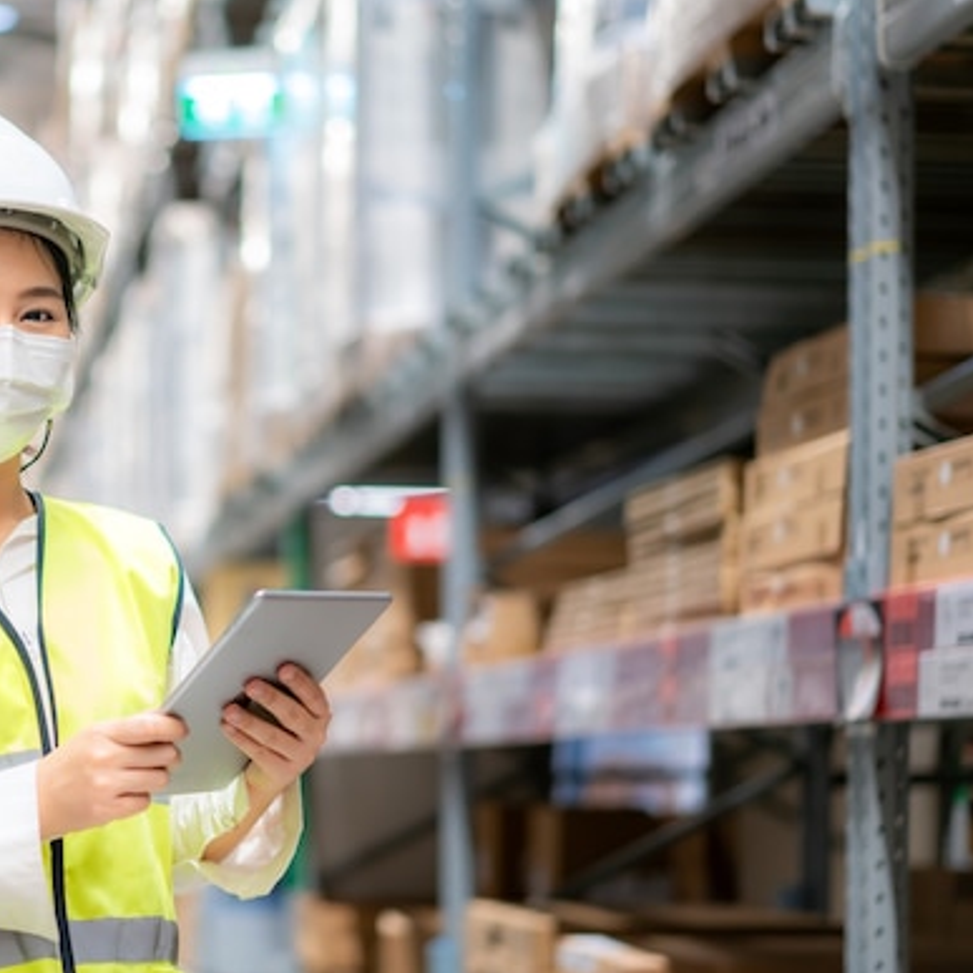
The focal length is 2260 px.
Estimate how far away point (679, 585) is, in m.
4.570
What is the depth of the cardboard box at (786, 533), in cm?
389.1
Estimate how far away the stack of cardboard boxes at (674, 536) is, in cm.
459.4
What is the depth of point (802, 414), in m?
4.273
